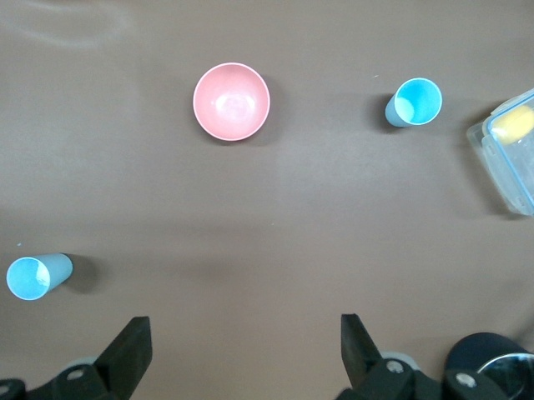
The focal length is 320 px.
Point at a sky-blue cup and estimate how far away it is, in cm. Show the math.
Pixel: (415, 103)
Edge pixels: (398, 89), (430, 120)
Apparent size = √((430 - 398)² + (120 - 89)²) = 45 px
Actual size ≈ 7.9 cm
Depth = focal length × actual size / apparent size = 320 × 7.9 / 45 = 56.2 cm
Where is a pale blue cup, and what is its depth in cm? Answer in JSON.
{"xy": [34, 275], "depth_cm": 59.2}
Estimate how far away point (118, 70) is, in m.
0.61
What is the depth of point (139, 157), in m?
0.62
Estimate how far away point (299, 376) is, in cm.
64.0
